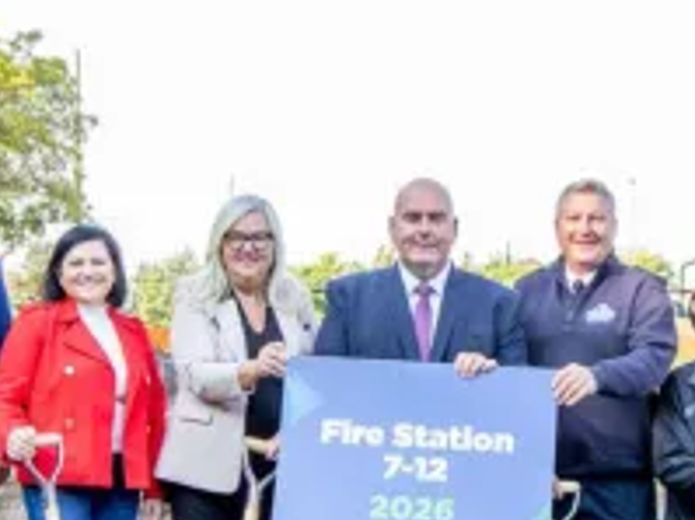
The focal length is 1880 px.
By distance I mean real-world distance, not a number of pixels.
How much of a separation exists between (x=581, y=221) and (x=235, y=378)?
1.25 meters

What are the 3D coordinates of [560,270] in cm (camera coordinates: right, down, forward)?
(71, 4, 630)

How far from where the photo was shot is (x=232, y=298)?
242 inches

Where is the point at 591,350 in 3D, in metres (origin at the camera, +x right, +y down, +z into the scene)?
(0.81, 0.30, 6.19)

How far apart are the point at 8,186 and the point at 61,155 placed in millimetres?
1338

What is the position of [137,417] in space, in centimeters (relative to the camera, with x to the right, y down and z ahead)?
(-68, 51, 612)

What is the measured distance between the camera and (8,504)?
13784 mm

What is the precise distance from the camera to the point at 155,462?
20.2 feet

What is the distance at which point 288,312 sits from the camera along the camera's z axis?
6.25 metres

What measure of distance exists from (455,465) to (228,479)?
0.74m

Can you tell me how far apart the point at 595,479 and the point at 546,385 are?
0.45 metres

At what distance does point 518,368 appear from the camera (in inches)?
233

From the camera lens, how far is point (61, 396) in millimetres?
6007

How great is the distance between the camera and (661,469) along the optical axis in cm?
605

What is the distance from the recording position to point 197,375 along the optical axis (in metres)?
5.98

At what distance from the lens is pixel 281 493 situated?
5.89 metres
